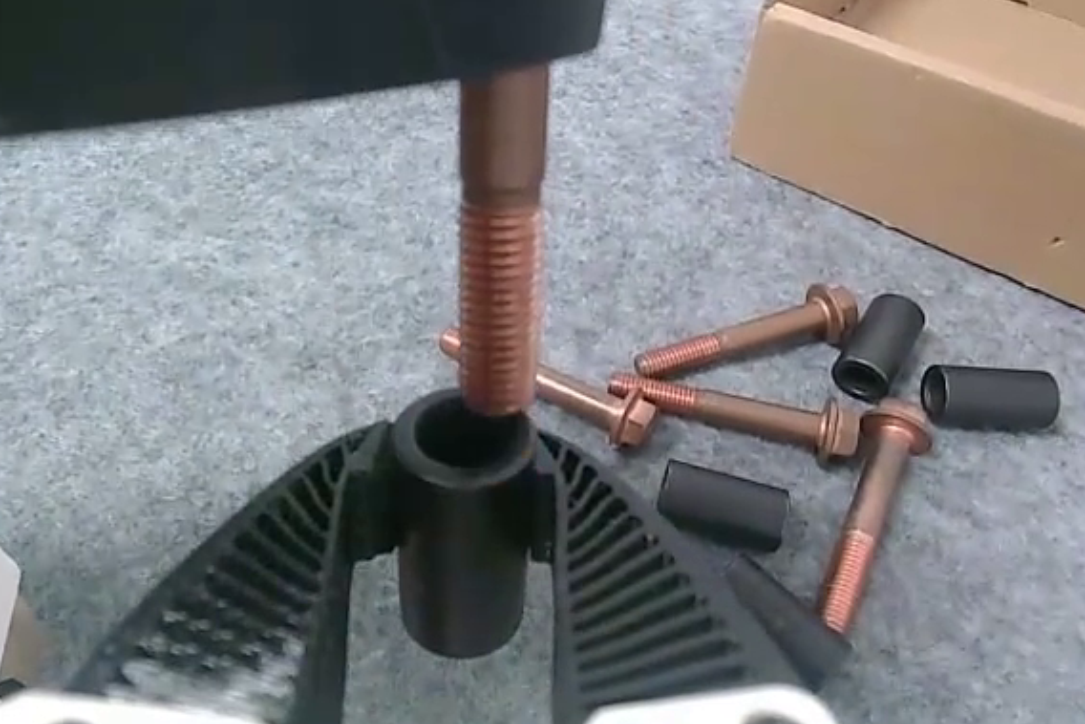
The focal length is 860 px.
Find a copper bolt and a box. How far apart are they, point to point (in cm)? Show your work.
Copper bolt: pixel (828, 316), depth ≈ 28.2 cm
Box: pixel (921, 88), depth ≈ 27.4 cm
Offset in the image plane ≈ 7.7 cm
Depth offset = 28.2 - 27.4 = 0.8 cm
Total distance = √(offset in the image plane² + depth offset²) = √(7.7² + 0.8²) = 7.7 cm
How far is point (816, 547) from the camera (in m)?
0.25
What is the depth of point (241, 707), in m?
0.08
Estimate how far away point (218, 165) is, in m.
0.34
